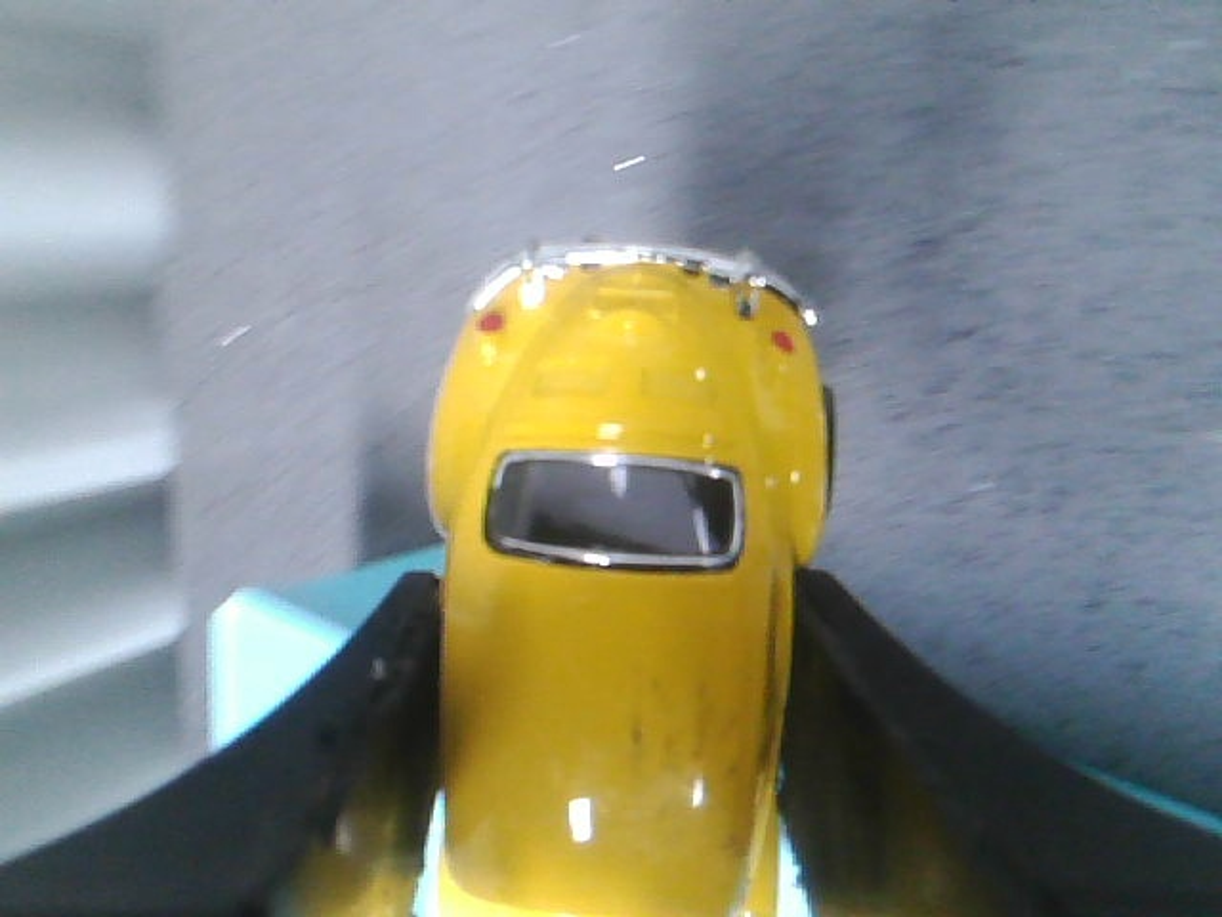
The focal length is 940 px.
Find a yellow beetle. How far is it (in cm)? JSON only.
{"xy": [631, 449], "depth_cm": 9.8}
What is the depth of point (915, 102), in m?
0.252
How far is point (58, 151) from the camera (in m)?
0.393
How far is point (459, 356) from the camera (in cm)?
12.0
